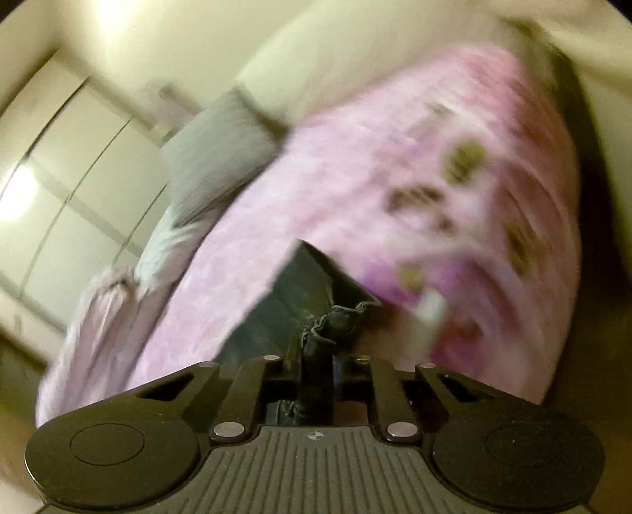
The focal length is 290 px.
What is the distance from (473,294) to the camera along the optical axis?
21.0 centimetres

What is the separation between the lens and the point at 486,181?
0.740ft

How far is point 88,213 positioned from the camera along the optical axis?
1790 millimetres

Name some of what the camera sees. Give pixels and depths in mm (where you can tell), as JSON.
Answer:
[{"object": "wardrobe", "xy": [59, 178]}, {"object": "grey pillow", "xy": [213, 157], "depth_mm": 814}, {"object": "jeans", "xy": [292, 292]}]

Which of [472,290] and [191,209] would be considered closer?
[472,290]

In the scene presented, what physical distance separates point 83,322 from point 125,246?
1519 millimetres

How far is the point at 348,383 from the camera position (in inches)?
3.37

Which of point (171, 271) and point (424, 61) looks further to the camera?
point (171, 271)

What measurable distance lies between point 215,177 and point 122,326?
54.1 cm

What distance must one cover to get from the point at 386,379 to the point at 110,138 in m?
2.59

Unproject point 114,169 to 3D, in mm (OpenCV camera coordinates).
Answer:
(-1521, -793, 1846)

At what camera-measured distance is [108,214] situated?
73.84 inches

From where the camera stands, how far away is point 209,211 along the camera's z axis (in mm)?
871

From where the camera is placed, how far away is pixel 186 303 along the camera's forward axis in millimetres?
672

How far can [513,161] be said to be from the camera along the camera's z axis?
23.3cm

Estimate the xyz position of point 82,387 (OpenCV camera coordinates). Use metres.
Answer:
(-0.727, 0.391, 0.675)

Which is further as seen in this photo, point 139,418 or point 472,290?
point 472,290

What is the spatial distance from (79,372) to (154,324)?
0.33 m
